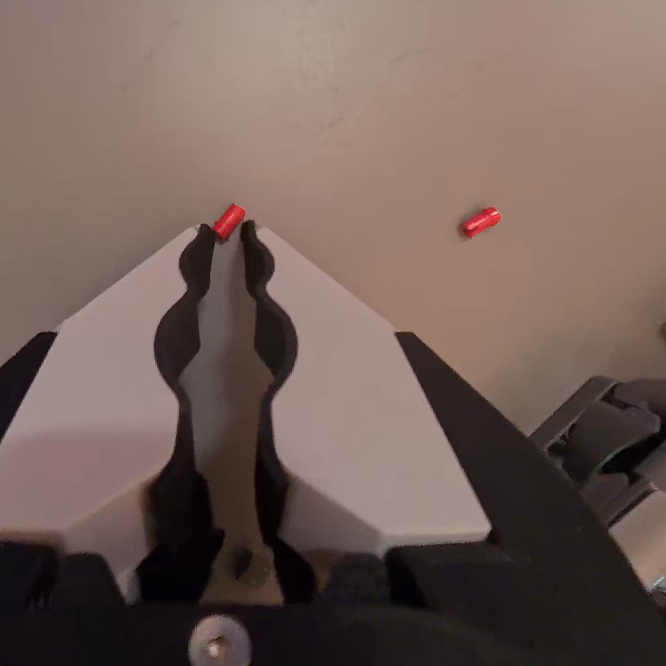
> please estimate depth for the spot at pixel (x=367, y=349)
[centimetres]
9.5 centimetres
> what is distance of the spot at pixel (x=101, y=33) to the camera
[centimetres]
13.4 centimetres
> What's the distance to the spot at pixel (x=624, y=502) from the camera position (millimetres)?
140 millimetres
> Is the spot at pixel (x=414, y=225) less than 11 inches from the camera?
yes
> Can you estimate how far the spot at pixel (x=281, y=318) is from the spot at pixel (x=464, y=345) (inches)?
3.4 inches
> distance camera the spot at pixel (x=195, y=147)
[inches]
5.7 inches
